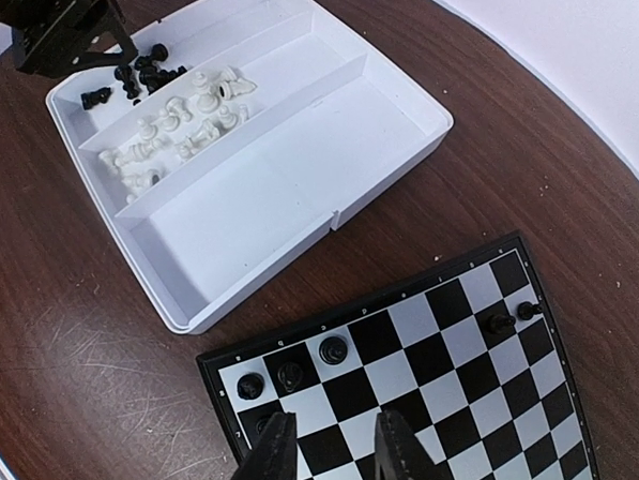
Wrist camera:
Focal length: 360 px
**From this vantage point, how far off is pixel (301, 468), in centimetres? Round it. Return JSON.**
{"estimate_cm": 22}

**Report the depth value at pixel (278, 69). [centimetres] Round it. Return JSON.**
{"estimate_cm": 33}

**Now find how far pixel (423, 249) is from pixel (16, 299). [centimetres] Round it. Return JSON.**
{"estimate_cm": 36}

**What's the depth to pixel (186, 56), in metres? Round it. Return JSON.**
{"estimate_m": 0.32}

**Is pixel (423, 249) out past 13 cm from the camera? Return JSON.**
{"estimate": true}

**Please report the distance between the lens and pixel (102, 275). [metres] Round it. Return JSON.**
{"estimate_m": 0.26}

